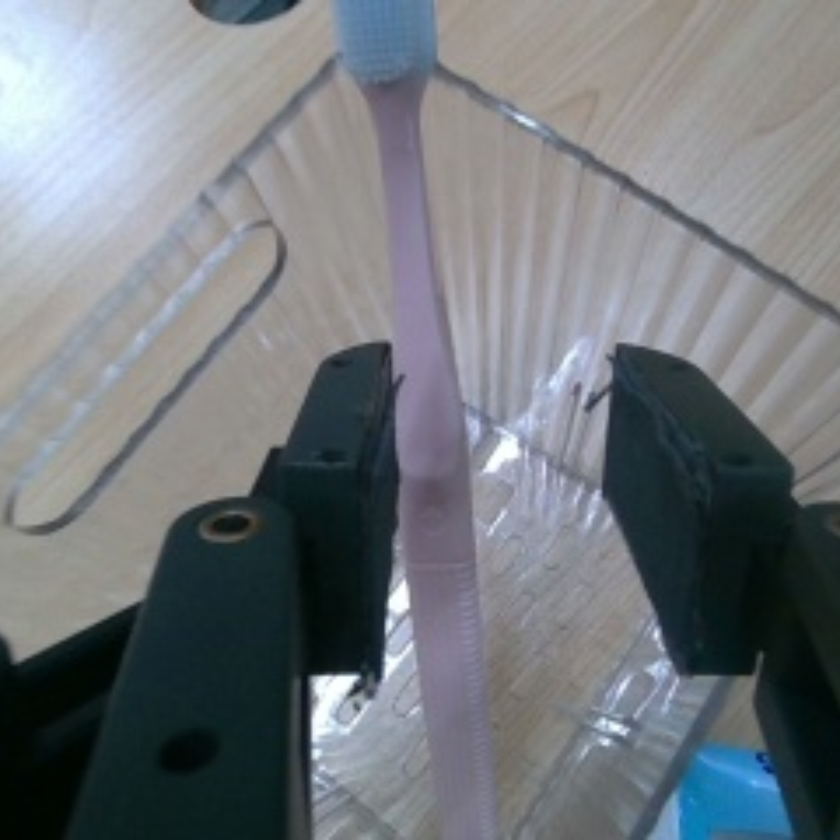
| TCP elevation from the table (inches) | 3.7 |
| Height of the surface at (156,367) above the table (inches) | 0.0 |
